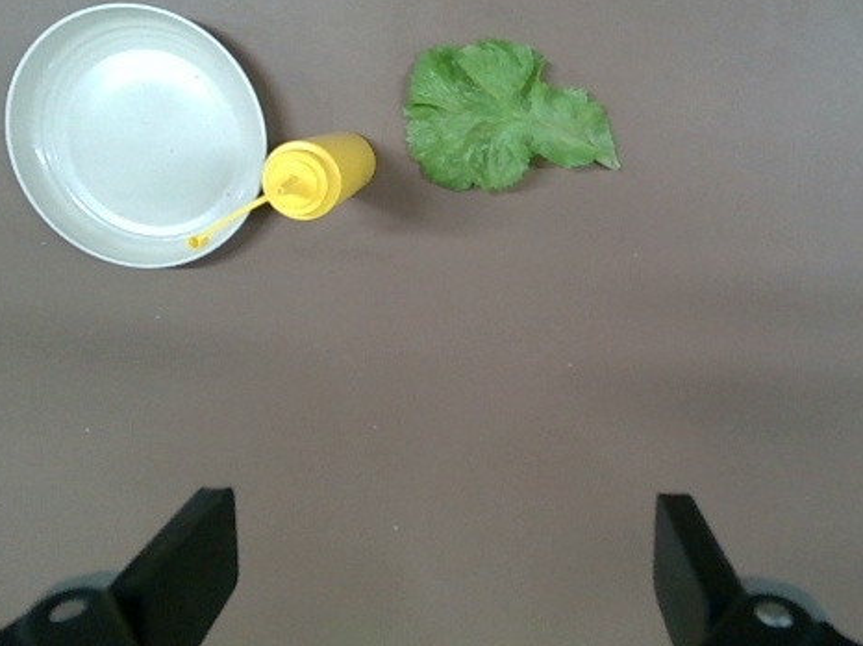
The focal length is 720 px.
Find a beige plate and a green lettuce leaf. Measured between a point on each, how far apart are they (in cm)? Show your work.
Beige plate: pixel (126, 136), depth ≈ 55.5 cm
Green lettuce leaf: pixel (504, 117), depth ≈ 54.2 cm
Difference across the image ≈ 29.5 cm
Depth difference = 55.5 − 54.2 = 1.3 cm
Distance = √(difference across the image² + depth difference²) = √(29.5² + 1.3²) = 29.5 cm
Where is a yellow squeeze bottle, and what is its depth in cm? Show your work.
Position in the image: (319, 178)
Opposite edges: (270, 151), (285, 216)
Size in the image = √((285 − 270)² + (216 − 151)²) = 67 px
True size ≈ 3.9 cm
Depth = focal length × true size ÷ size in the image = 720 × 3.9 ÷ 67 = 41.9 cm
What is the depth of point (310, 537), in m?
0.63
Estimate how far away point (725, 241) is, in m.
0.57
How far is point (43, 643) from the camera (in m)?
0.10
